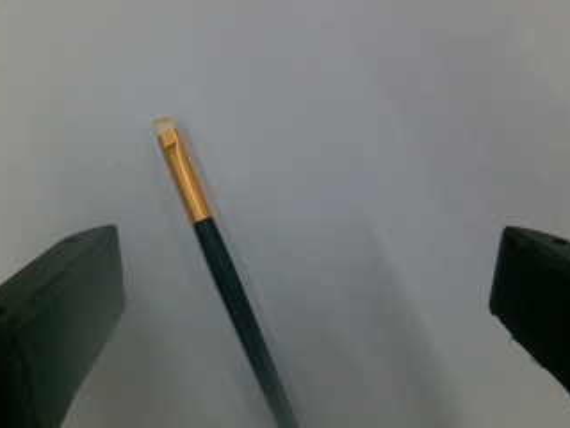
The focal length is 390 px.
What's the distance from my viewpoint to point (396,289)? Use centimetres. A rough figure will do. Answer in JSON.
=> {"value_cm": 14}
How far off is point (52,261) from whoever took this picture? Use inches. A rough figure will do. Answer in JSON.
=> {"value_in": 3}
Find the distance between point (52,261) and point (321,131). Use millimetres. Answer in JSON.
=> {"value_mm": 107}
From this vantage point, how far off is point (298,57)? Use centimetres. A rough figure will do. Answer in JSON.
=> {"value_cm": 15}
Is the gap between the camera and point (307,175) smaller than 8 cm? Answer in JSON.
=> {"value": false}
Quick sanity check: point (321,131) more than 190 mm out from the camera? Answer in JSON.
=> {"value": false}
